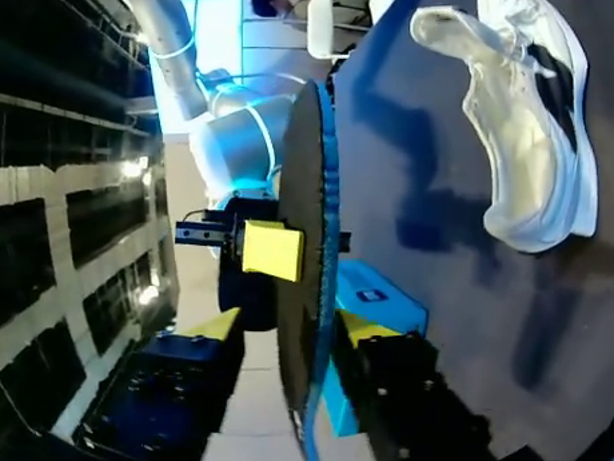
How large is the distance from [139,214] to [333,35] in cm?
571.9

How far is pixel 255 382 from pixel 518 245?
97.25 inches

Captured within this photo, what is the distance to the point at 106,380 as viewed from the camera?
3.985 metres

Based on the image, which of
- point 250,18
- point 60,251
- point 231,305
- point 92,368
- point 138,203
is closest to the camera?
point 231,305

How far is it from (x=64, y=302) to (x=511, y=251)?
5.325 meters

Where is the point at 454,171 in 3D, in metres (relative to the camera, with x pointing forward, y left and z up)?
(0.385, -0.228, 0.085)

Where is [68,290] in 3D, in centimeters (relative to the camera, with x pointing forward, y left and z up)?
(340.6, 393.7, -114.0)

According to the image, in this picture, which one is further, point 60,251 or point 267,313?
point 60,251

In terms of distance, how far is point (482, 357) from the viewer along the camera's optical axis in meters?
0.308

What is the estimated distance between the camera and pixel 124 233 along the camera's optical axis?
5003 mm

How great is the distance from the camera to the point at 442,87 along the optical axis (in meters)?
0.379

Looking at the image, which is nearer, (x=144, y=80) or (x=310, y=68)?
(x=310, y=68)

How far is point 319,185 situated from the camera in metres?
0.094

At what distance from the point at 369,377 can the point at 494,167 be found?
22.1 centimetres

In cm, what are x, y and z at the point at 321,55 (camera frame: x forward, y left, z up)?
(141.5, -9.5, 101.0)

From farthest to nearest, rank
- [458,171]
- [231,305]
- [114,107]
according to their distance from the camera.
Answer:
[114,107]
[458,171]
[231,305]

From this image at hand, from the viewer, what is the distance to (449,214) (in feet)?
1.332

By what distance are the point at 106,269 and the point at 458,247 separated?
576.4cm

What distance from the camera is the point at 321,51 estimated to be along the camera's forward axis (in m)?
1.404

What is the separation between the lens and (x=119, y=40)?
3962mm

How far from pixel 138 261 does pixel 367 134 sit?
6.256m

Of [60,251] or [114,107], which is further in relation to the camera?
[114,107]

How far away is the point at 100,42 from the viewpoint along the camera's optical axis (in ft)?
11.190
